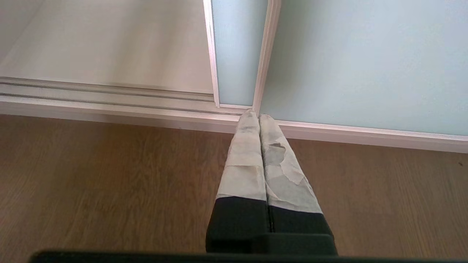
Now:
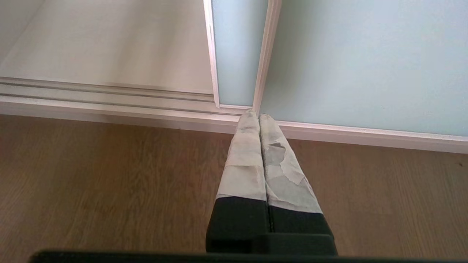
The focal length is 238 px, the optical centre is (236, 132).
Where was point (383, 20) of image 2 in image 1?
[383, 19]
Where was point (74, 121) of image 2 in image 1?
[75, 121]
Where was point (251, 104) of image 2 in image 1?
[251, 104]
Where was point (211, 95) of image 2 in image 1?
[211, 94]
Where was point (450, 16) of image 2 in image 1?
[450, 15]
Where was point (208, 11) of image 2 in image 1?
[208, 11]
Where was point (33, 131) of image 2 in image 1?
[33, 131]
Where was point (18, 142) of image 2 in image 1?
[18, 142]
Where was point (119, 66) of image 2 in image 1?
[120, 66]
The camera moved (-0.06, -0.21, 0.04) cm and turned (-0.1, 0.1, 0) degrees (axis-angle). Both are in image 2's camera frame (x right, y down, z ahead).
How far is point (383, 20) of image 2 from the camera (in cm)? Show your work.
Same point in image 1: (383, 19)
Lens distortion: small
With the camera's turn undone = (383, 19) rotated by (0.1, -0.1, 0) degrees = (383, 19)
Parallax in y = 19 - 20 = -1 px, too small to triangulate
Depth ≈ 38.9 cm
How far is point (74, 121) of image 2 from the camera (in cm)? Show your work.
Same point in image 1: (75, 121)
Lens distortion: small
With the camera's turn undone = (75, 121) rotated by (0.1, -0.1, 0) degrees = (74, 121)
Parallax in x = 74 - 74 = 0 px, too small to triangulate
Depth ≈ 80.5 cm
